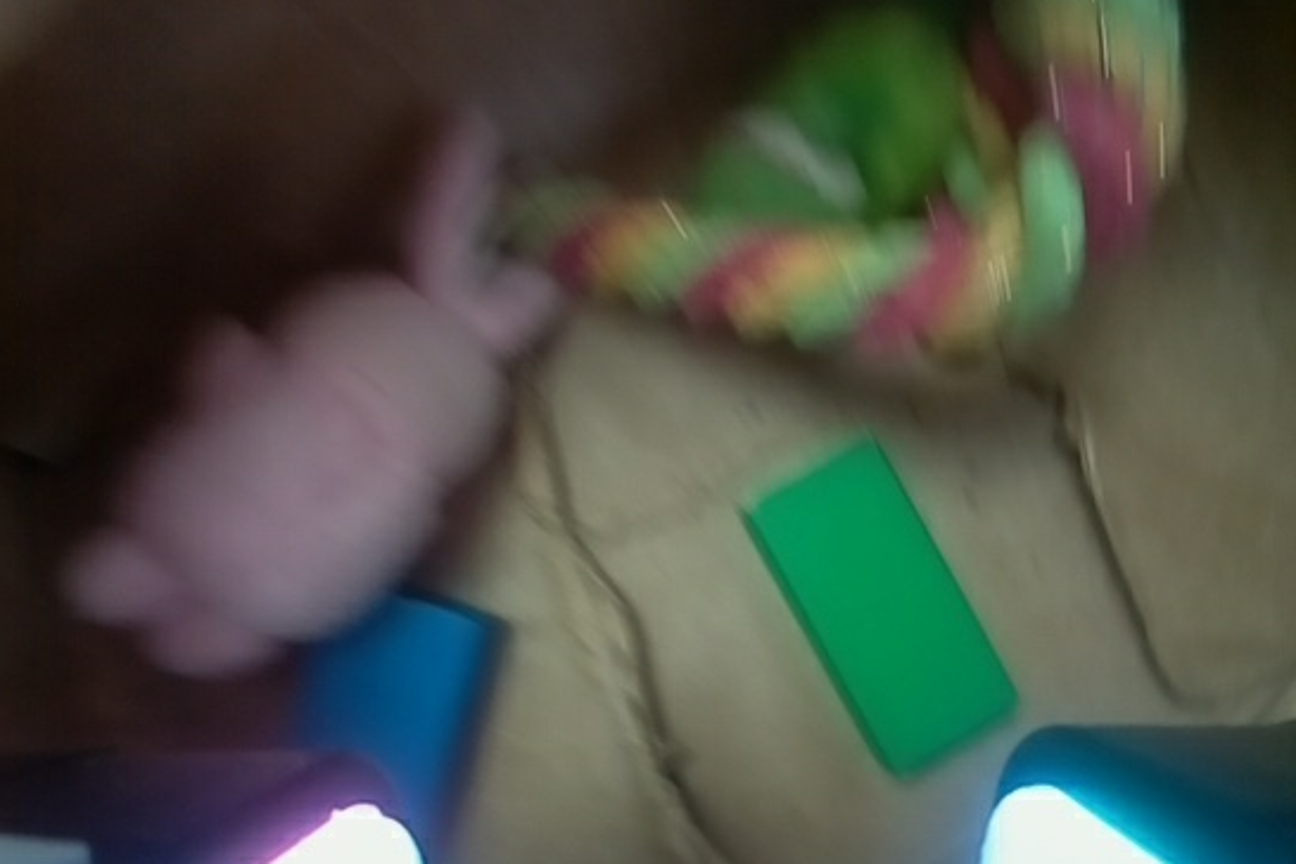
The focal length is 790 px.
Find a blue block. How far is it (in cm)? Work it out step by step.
Position in the image: (395, 691)
Edges: (304, 672), (469, 731)
Size in pixels = sqrt((469 - 304)^2 + (731 - 672)^2) = 175 px
True size ≈ 3.8 cm
Distance = focal length * true size / size in pixels = 790 * 3.8 / 175 = 17.2 cm
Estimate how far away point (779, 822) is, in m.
0.17
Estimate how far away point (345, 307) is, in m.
0.14
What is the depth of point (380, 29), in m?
0.13
